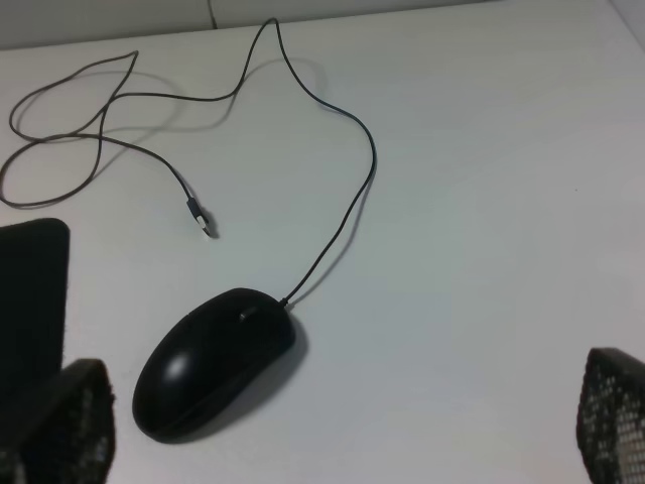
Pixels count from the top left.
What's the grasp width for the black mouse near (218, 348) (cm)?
Something like 5.7 centimeters.
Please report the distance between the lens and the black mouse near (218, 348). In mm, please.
Estimated at 372 millimeters.
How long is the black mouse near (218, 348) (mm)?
That's around 111 millimeters.
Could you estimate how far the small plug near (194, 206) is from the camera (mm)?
About 477 millimeters from the camera.
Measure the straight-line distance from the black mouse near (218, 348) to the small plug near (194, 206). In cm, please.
It comes to 14.5 centimeters.
